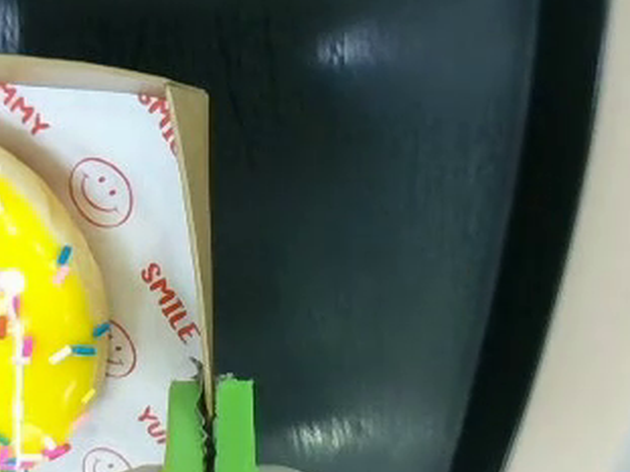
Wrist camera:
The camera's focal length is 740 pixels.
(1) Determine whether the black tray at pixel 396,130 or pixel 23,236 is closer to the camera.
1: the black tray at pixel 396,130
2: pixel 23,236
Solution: 2
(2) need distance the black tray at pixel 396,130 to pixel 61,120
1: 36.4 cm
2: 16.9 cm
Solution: 2
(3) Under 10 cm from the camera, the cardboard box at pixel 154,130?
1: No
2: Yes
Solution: 1
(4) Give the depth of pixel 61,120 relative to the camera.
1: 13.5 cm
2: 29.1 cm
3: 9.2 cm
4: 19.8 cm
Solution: 1
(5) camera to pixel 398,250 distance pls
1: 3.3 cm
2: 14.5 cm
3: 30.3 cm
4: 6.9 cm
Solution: 3
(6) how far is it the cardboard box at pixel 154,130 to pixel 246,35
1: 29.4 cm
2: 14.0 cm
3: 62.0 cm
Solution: 2
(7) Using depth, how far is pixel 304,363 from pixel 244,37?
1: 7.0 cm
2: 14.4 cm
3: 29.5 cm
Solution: 2
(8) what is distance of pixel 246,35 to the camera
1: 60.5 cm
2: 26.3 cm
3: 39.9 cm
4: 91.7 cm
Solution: 2
